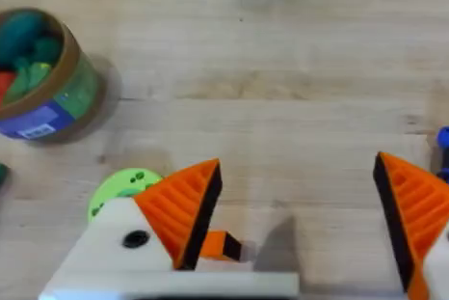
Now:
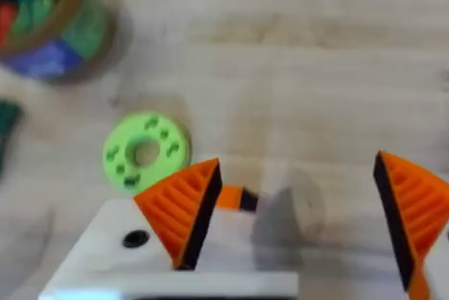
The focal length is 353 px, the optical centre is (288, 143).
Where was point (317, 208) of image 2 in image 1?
[300, 250]
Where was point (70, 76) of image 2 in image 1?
[59, 137]
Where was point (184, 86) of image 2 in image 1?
[169, 141]
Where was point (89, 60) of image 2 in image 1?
[79, 120]
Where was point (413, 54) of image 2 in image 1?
[378, 103]
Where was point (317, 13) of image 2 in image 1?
[290, 70]
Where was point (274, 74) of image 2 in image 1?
[253, 126]
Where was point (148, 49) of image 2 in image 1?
[135, 109]
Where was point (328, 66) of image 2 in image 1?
[302, 116]
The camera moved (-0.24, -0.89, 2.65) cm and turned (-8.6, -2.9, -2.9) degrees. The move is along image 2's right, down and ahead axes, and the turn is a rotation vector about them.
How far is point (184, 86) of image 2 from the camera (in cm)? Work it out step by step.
Match in image 1: (169, 141)
Lens distortion: small
With the camera's turn undone = (169, 141) rotated by (8.6, 2.9, 2.9) degrees = (189, 82)
Shift in x = 189 - 184 = 5 px, too small to triangulate
Depth ≈ 40.3 cm
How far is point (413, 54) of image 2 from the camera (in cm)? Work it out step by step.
Match in image 1: (378, 103)
Lens distortion: small
With the camera's turn undone = (378, 103) rotated by (8.6, 2.9, 2.9) degrees = (404, 52)
Shift in x = 404 - 413 = -9 px, too small to triangulate
Depth ≈ 39.3 cm
